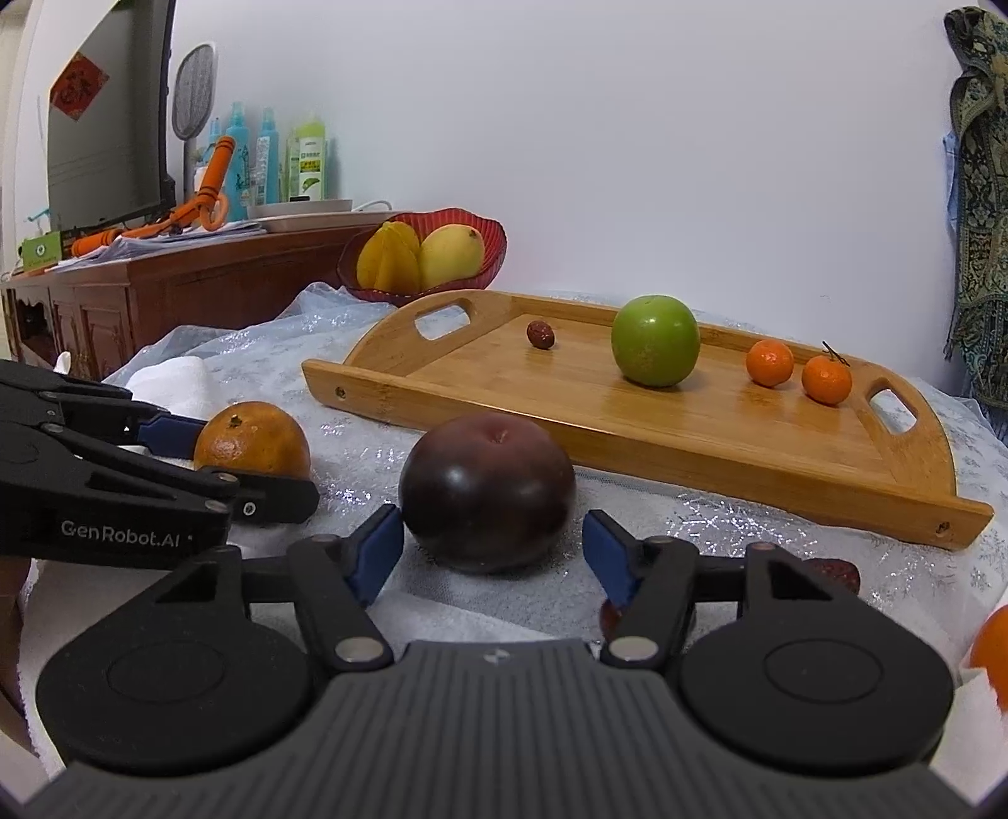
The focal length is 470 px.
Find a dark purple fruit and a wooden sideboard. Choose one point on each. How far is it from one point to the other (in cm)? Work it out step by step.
Dark purple fruit: at (489, 492), depth ≈ 14.7 cm
Wooden sideboard: at (158, 297), depth ≈ 37.8 cm
Difference across the image ≈ 37.0 cm
Depth difference = 37.8 − 14.7 = 23.1 cm
Straight-line distance = √(difference across the image² + depth difference²) = √(37.0² + 23.1²) = 43.6 cm
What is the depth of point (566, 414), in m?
0.204
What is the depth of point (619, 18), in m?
0.528
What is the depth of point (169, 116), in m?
0.798
